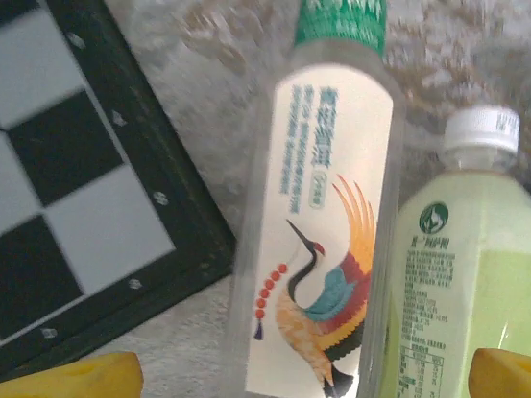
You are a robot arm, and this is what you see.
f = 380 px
[request] Operator question: is the white cap near (482,128) on the right of the gripper? Reply YES or NO.
[reply] YES
[request] hey which is nearer the gripper tips, the crane label near (318,240) or the checkerboard near (74,192)?
[reply] The crane label
[request] How far must the jaws travel forward to reach the level of the white cap near (482,128) (cm)?
[reply] 8.5 centimeters
